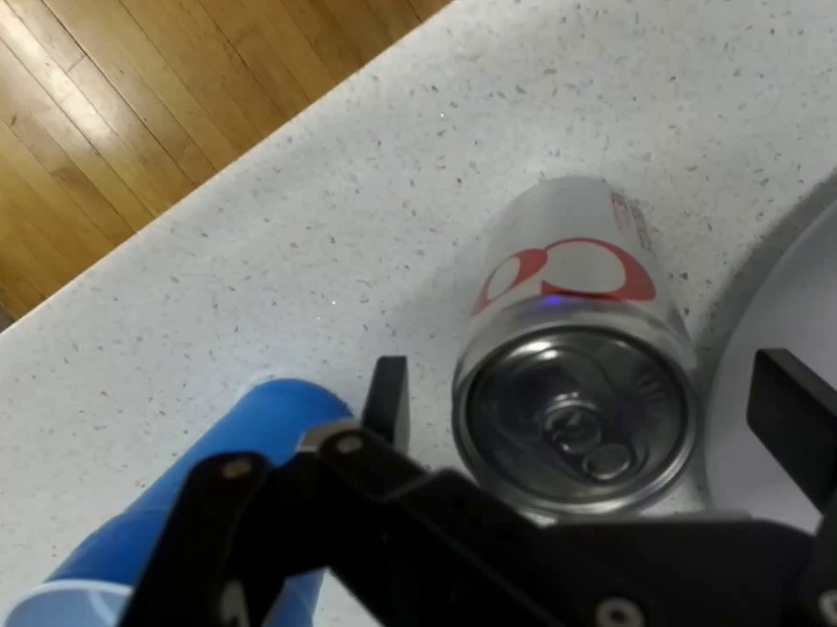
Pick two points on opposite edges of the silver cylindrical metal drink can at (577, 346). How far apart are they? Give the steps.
Physical size: about 4.9 cm
Opposite edges: (466, 346), (691, 346)
Apparent size = 691 - 466 = 225 px
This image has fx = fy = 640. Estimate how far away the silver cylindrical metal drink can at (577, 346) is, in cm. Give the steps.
Depth = focal length * physical size / apparent size = 640 * 4.9 / 225 = 13.9 cm
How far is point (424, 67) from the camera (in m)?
0.21
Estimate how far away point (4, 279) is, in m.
1.36
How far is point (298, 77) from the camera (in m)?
1.08
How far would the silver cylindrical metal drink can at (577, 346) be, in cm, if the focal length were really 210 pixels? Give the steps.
Depth = focal length * physical size / apparent size = 210 * 4.9 / 225 = 4.6 cm
